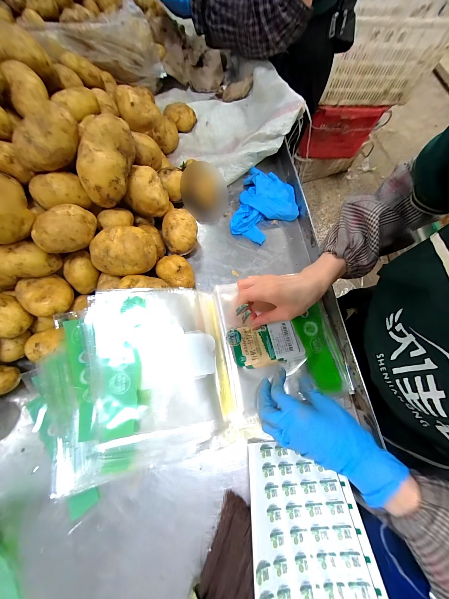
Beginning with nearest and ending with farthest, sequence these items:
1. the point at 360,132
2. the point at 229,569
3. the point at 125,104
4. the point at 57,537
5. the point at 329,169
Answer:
1. the point at 229,569
2. the point at 57,537
3. the point at 125,104
4. the point at 360,132
5. the point at 329,169

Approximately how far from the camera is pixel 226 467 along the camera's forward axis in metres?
0.30

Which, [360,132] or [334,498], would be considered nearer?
[334,498]

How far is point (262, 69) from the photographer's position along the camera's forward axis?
1.745 feet

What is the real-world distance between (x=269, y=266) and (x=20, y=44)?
0.54 m

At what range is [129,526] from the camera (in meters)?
0.29

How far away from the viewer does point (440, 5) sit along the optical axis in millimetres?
1091

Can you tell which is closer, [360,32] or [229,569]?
[229,569]

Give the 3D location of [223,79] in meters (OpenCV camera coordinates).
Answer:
(-0.004, -0.640, 0.612)

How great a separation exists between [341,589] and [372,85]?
1.75 meters

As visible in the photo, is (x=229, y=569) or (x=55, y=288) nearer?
(x=229, y=569)

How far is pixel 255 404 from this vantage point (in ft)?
1.02

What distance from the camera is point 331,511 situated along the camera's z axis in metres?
0.27

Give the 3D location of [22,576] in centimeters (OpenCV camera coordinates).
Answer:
(-25.8, 35.3, 26.7)

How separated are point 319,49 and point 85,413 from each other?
1000 mm

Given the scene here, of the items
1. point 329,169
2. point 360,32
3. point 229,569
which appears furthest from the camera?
point 329,169

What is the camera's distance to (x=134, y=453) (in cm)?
29.5

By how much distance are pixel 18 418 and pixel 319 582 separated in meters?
0.46

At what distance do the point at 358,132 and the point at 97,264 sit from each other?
1675mm

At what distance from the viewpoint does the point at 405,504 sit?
0.670ft

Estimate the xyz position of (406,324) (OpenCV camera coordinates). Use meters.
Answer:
(0.192, 0.026, 0.222)

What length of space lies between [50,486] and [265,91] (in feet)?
2.93

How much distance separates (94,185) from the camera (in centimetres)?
30.8
